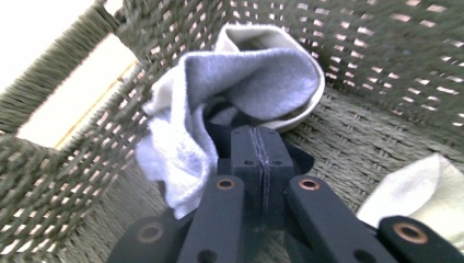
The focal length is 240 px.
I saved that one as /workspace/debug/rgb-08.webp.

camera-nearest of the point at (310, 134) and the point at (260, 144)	the point at (260, 144)
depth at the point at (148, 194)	0.195 m
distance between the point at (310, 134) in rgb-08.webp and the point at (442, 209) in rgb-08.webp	0.086 m
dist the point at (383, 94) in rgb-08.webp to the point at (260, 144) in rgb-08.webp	0.122 m
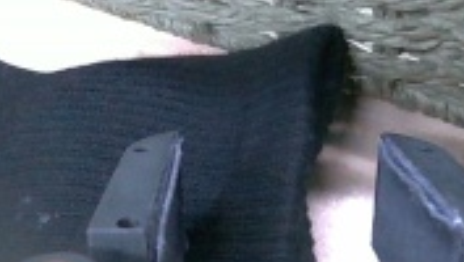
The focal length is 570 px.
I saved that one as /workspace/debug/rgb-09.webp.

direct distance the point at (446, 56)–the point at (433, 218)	0.046 m
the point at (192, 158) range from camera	0.120 m
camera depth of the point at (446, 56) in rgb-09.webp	0.111 m
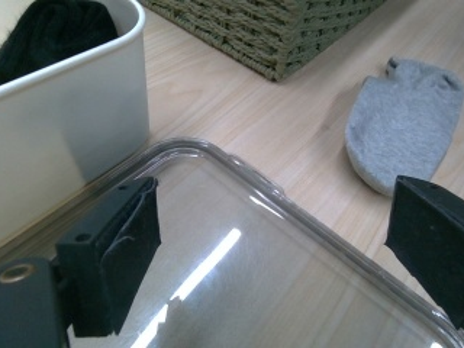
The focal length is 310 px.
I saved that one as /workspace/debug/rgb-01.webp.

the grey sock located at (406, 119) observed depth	0.225 m
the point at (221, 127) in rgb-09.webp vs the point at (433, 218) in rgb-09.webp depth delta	0.047 m
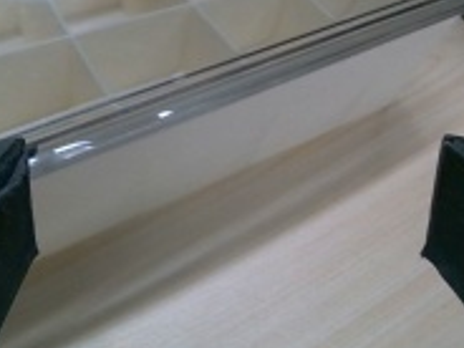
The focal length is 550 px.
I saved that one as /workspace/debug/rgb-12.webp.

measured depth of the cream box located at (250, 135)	0.216 m
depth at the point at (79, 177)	0.165 m
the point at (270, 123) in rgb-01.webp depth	0.216 m
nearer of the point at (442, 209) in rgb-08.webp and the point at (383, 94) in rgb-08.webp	the point at (442, 209) in rgb-08.webp
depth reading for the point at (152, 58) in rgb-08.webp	0.169 m
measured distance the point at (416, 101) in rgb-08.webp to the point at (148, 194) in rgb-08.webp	0.204 m
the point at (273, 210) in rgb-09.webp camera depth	0.100 m
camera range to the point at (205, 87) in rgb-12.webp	0.163 m
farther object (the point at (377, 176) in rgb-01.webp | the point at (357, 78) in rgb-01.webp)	the point at (357, 78) in rgb-01.webp
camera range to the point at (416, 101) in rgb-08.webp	0.151 m
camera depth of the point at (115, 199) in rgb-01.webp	0.083 m
